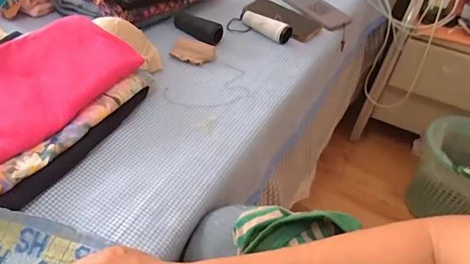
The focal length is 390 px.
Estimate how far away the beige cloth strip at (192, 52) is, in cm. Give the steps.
Edge pixels: (172, 46), (215, 58)
Actual size ≈ 8.3 cm
Size in pixels = √((215 - 172)² + (58 - 46)²) = 45 px
Distance = focal length × actual size / size in pixels = 390 × 8.3 / 45 = 71.9 cm
